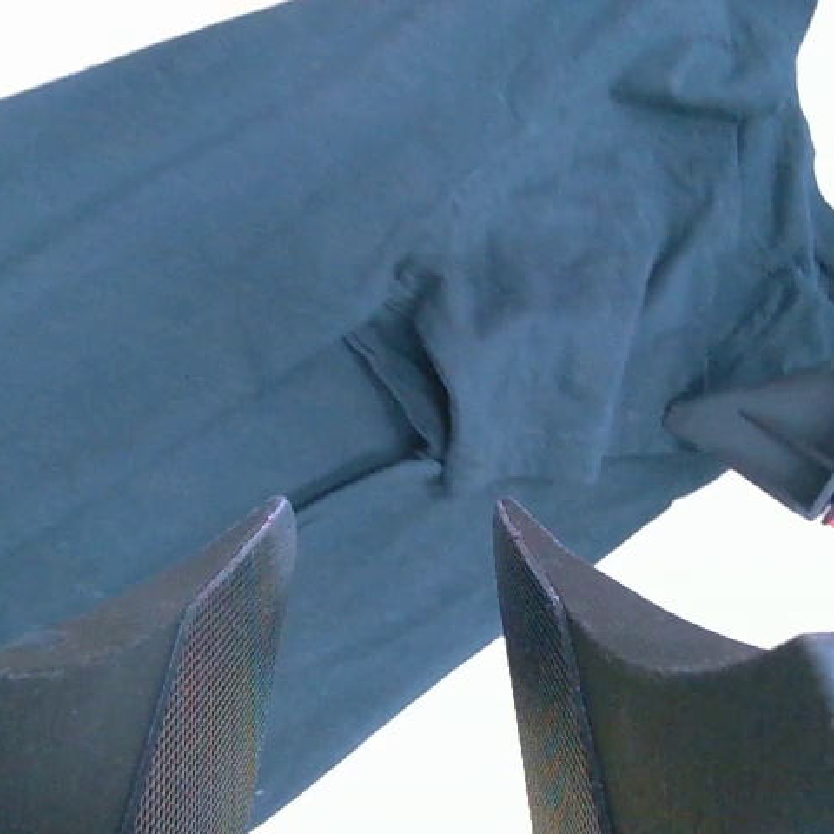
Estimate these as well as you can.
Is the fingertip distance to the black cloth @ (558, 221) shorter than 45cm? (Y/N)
Y

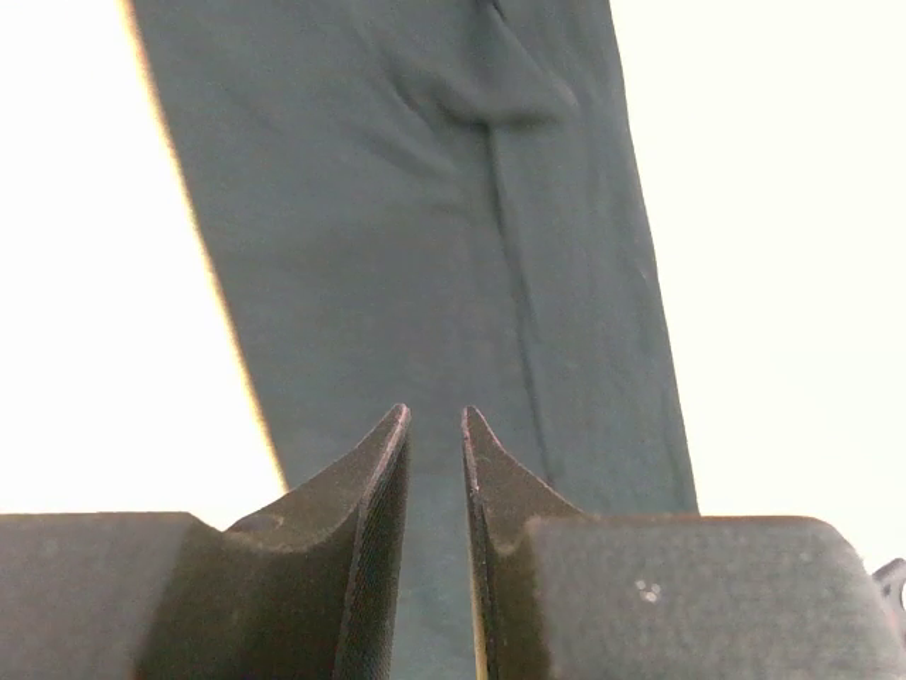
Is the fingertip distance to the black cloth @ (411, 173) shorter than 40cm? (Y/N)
Y

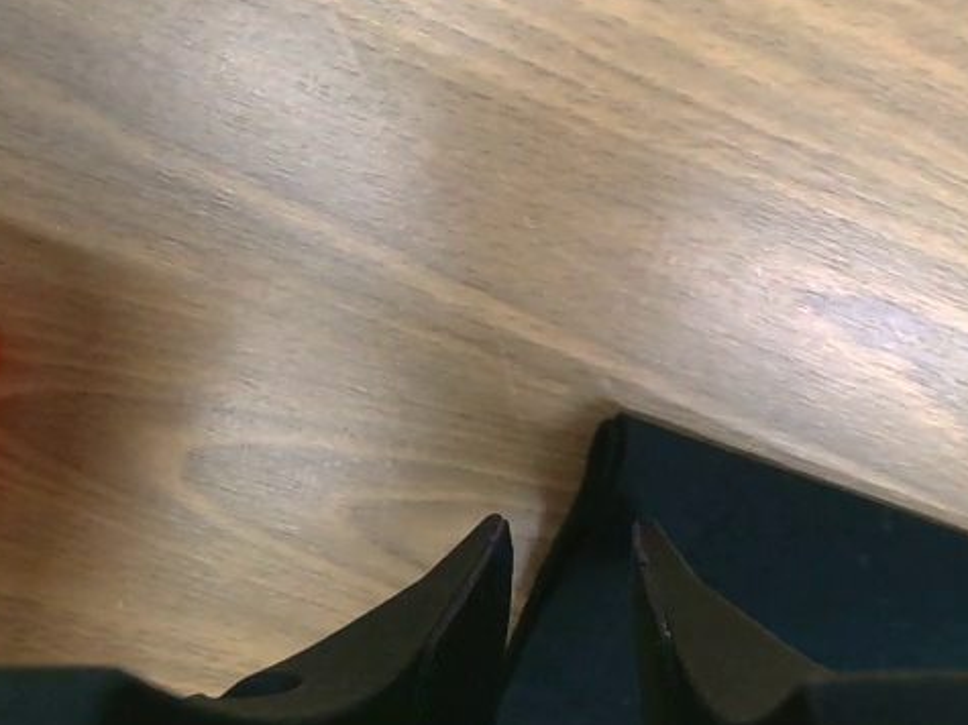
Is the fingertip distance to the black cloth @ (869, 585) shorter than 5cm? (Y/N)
N

